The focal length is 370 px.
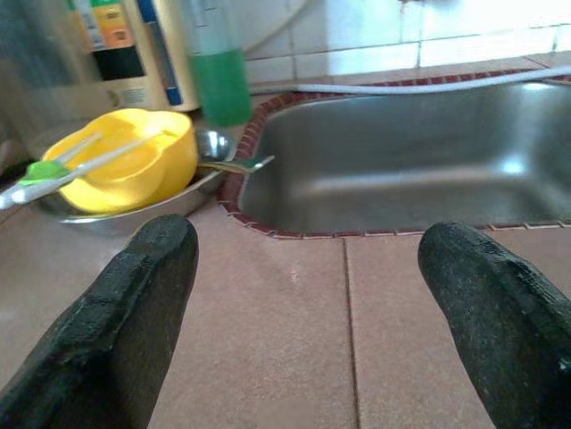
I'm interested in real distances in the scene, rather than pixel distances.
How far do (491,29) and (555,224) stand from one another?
0.423m

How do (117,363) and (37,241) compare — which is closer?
(117,363)

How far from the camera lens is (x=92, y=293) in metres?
0.065

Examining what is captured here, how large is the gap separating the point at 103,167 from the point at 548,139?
1.709 ft

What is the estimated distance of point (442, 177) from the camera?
542 mm

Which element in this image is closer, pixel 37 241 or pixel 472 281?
pixel 472 281

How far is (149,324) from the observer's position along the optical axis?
0.069 metres

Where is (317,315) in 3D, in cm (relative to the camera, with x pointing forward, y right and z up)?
(18.3, 1.5, -5.1)

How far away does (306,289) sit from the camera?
0.198 metres

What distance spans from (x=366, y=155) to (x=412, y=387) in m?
0.426

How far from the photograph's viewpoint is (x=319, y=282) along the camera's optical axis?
201mm

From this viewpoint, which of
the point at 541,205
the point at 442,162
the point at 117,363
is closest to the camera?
the point at 117,363

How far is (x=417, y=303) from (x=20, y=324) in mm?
220

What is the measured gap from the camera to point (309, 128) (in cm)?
51.0

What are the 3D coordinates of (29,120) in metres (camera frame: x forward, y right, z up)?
(0.345, -0.249, 0.092)

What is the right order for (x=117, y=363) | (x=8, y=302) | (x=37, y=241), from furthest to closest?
(x=37, y=241)
(x=8, y=302)
(x=117, y=363)

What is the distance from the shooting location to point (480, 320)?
0.075m

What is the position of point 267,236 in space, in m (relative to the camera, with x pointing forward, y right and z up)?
(0.242, -0.014, -0.014)

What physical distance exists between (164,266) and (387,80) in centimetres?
50.7

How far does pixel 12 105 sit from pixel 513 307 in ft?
1.379

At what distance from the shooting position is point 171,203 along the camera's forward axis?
24.7 cm

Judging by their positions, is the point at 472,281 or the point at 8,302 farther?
the point at 8,302

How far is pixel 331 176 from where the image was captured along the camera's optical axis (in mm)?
552
